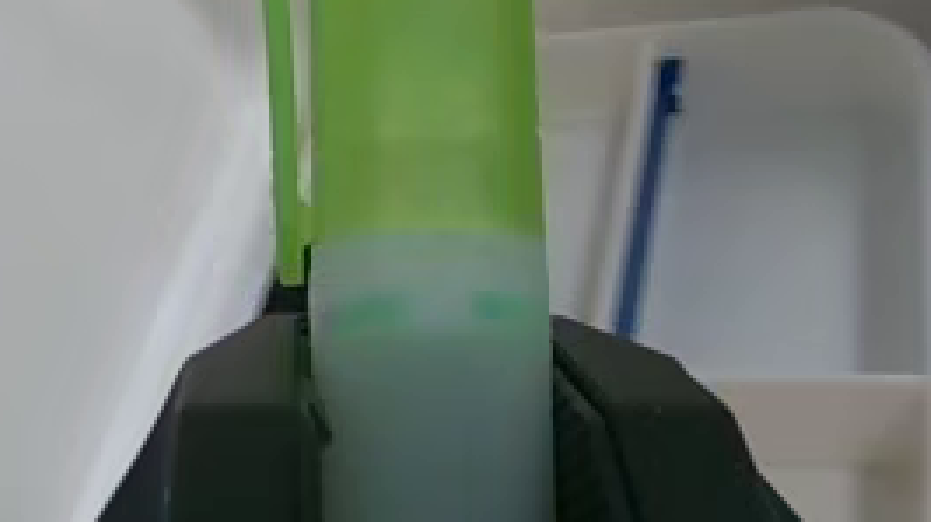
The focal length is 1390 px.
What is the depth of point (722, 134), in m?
0.190
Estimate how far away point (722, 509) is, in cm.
7.2
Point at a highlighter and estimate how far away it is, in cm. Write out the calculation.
Position in the image: (421, 338)
Edge pixels: (326, 430), (550, 425)
Size in the image = sqrt((550 - 326)^2 + (430 - 425)^2) = 224 px
Physical size ≈ 1.4 cm
Depth = focal length * physical size / size in the image = 1390 * 1.4 / 224 = 8.7 cm
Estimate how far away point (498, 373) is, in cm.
8.5
